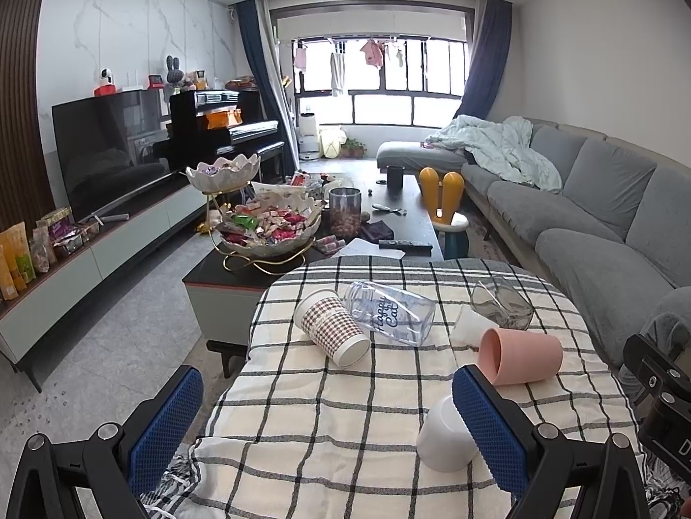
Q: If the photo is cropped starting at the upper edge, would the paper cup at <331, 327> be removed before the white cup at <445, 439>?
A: Yes.
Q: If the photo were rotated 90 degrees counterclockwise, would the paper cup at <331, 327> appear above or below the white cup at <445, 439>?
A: Below.
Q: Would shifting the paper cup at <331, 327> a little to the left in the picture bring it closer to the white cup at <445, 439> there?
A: No.
